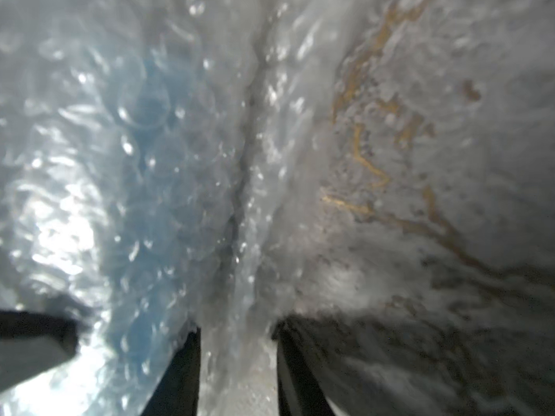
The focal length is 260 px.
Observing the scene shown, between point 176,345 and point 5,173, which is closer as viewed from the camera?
point 5,173

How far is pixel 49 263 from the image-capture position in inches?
2.49

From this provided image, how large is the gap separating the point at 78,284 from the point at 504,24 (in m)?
0.11

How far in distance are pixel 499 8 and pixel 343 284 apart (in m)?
0.06

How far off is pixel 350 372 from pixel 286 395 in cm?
2.0

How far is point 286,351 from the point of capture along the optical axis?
8.4 cm

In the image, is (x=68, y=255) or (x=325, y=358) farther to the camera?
(x=325, y=358)

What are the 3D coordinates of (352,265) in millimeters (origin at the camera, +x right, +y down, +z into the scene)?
(20, 15, 77)

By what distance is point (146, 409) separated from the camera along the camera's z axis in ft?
0.20

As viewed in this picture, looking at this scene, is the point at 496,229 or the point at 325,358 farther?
the point at 325,358

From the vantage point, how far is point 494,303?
0.206ft

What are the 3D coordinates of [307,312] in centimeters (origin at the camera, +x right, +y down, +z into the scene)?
(0.9, 3.1, 8.8)

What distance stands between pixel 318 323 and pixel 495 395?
41 millimetres

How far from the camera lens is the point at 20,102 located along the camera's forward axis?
0.05 metres

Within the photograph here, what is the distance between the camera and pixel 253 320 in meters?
0.10

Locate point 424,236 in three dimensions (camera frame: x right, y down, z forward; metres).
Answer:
(0.033, 0.006, 0.066)

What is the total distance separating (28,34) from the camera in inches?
1.75

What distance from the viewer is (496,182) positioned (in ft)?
0.19

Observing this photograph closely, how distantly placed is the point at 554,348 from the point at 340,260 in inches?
1.64

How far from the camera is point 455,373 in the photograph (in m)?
0.07

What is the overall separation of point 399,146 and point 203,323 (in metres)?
0.08

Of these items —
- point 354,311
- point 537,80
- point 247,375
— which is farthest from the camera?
point 247,375

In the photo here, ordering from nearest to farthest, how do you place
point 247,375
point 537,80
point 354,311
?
point 537,80, point 354,311, point 247,375
